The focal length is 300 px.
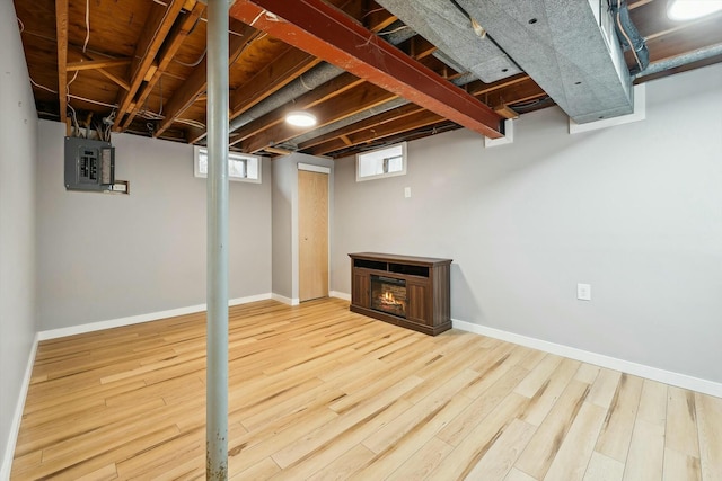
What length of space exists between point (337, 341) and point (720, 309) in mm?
3067

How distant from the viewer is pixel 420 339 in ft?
10.7

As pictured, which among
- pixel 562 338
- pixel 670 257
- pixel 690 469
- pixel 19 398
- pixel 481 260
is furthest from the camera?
pixel 481 260

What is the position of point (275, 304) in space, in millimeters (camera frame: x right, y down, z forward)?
(-1337, 1009, 4754)

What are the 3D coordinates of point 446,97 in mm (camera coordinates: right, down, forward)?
(686, -1155, 2441)

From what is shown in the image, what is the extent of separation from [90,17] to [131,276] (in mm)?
2910

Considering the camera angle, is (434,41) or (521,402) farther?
(521,402)

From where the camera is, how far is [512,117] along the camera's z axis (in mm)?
3082

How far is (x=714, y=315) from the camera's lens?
2.20 meters

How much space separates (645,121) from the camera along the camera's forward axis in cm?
243

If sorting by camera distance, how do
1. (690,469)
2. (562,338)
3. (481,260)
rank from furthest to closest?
(481,260) → (562,338) → (690,469)

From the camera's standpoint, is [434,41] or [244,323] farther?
[244,323]

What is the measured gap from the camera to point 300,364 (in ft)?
8.83

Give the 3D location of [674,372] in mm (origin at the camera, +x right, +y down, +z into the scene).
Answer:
(2412, 1017, 2334)

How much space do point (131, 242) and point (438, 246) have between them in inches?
152

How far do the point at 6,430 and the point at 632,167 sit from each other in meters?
4.39

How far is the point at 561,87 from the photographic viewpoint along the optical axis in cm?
209

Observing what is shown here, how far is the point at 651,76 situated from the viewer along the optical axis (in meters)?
2.36

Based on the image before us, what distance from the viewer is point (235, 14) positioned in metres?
1.46

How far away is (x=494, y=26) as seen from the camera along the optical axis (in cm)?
152

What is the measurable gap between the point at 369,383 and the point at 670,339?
236 cm

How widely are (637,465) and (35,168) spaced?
5236mm

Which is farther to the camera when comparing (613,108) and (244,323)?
(244,323)
